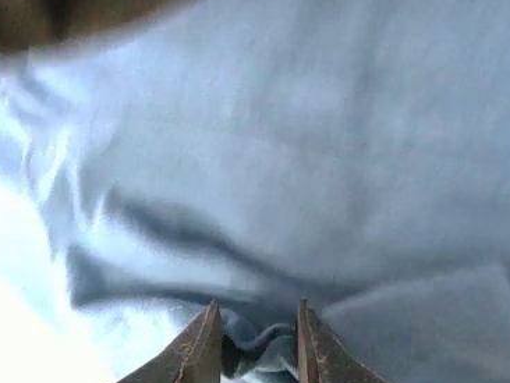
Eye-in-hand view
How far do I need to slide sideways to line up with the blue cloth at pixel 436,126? 1.7 inches to the right
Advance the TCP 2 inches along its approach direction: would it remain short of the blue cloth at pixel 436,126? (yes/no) no
